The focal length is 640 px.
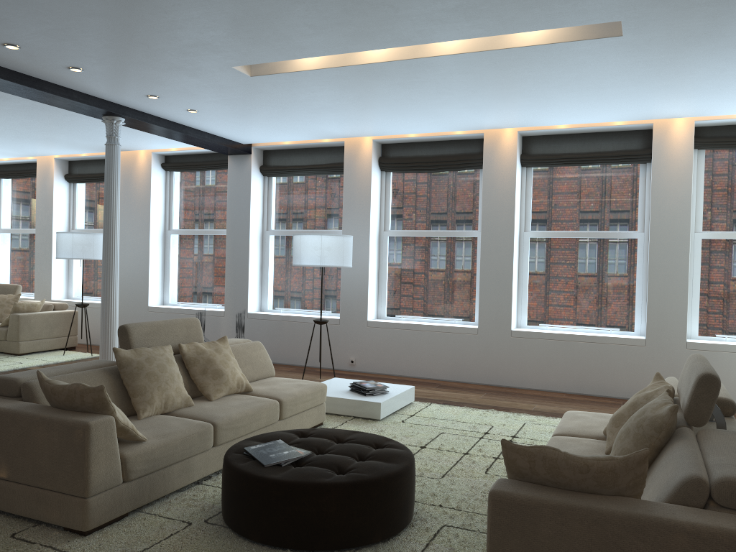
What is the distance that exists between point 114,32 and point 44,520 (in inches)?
128

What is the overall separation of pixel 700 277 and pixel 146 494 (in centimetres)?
609

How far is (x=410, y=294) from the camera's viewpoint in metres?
8.33

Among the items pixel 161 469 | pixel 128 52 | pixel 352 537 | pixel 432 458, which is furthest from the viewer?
pixel 128 52

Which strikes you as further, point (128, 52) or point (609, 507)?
point (128, 52)

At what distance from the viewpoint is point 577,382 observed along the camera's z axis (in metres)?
7.18

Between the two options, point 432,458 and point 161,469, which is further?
point 432,458

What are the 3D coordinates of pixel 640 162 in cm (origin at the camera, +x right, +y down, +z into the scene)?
(307, -128, 718)

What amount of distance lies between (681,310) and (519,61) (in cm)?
348

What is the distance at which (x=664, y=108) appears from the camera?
6.20 m

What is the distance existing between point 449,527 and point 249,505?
106cm

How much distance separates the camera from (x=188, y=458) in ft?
12.5

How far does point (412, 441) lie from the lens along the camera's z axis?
4983 millimetres

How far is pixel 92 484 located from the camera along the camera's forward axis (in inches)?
123

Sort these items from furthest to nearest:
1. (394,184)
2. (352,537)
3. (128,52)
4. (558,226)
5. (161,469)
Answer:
(394,184)
(558,226)
(128,52)
(161,469)
(352,537)

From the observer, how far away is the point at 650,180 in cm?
717

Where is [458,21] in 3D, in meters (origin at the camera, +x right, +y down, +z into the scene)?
(0.59, -1.66, 4.17)

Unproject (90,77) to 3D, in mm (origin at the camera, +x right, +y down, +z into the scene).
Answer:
(-2469, -1771, 5679)

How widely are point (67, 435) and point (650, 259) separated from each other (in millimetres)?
5942

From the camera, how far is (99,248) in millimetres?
8791

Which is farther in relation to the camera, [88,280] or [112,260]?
[88,280]

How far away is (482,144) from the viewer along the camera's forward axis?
7.89 meters

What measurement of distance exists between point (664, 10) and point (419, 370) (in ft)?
16.6
